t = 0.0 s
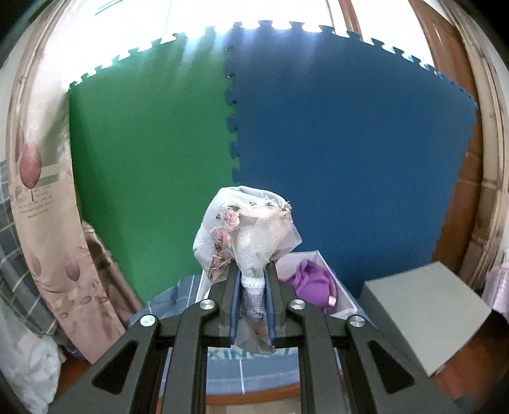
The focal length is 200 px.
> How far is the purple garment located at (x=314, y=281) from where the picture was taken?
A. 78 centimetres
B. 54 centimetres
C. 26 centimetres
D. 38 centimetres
D
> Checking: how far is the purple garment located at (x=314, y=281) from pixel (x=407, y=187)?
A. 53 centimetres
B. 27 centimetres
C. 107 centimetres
A
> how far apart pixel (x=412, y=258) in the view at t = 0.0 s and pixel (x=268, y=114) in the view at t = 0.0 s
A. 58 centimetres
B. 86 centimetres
B
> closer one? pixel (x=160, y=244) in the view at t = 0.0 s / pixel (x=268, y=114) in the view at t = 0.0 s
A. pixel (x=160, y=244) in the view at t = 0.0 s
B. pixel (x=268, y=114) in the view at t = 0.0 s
B
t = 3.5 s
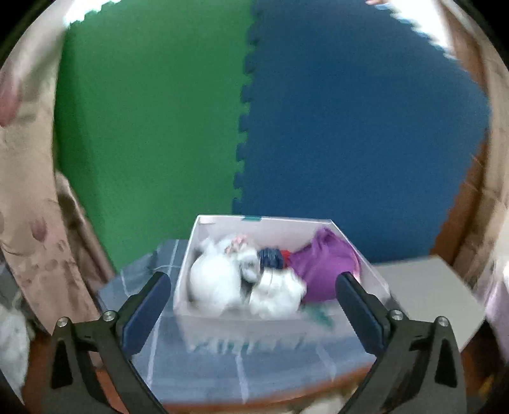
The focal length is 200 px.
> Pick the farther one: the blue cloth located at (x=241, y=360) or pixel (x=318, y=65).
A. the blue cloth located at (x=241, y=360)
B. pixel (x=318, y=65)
B
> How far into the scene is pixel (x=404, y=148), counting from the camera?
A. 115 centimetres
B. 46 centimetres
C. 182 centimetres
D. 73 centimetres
B
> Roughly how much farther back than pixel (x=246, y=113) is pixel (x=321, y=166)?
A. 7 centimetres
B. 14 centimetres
A
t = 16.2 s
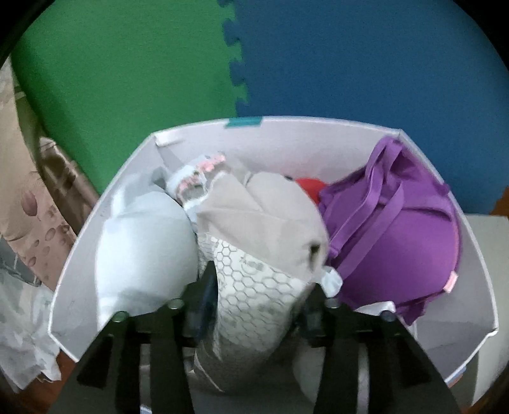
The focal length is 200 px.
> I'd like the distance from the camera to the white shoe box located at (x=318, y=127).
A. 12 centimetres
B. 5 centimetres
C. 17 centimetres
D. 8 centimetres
C
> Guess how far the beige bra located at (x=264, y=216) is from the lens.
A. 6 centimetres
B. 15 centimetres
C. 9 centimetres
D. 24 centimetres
C
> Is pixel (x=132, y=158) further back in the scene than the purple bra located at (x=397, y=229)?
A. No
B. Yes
B
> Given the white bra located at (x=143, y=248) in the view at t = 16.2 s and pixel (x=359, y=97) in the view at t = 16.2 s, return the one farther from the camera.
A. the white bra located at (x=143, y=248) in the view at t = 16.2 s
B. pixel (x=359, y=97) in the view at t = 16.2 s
B
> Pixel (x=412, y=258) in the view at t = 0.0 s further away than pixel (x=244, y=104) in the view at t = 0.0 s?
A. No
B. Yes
B
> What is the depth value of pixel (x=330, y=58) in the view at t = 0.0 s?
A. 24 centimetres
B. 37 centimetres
B
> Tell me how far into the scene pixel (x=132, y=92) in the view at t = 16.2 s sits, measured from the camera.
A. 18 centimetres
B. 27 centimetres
B
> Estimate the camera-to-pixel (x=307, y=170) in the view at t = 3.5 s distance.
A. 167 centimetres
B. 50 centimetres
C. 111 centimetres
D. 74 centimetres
B
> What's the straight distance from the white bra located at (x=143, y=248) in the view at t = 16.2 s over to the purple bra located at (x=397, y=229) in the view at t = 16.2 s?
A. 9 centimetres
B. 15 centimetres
B
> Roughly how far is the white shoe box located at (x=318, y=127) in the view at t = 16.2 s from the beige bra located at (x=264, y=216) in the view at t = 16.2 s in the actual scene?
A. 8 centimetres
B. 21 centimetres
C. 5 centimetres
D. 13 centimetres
D
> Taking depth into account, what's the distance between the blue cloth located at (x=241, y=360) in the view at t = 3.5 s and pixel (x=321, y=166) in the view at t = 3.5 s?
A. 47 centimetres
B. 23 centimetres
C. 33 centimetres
A
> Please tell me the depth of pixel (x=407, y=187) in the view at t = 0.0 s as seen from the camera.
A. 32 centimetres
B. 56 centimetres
B
